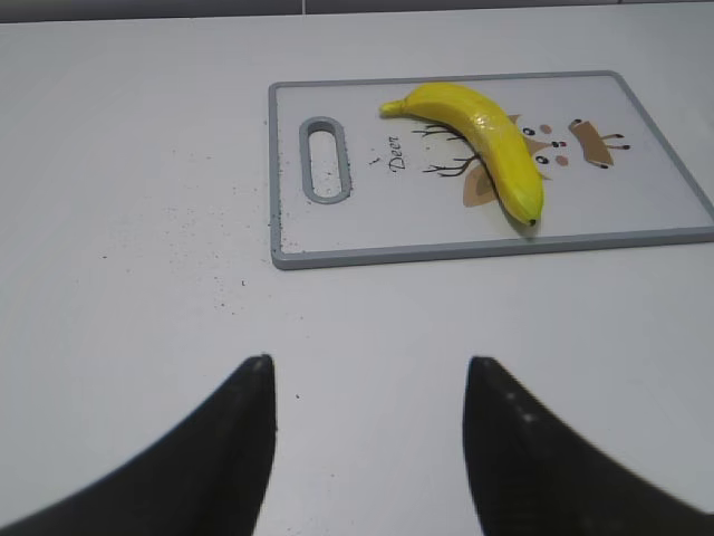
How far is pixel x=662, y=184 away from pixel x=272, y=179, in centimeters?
About 32.0 cm.
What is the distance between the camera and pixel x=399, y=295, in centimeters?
About 38.7 cm.
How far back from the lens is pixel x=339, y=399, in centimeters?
About 33.7 cm.
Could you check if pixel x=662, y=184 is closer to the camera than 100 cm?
Yes.
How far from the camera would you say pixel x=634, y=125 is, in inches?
About 19.6 in.
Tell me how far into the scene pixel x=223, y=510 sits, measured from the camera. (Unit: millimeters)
About 82 mm.
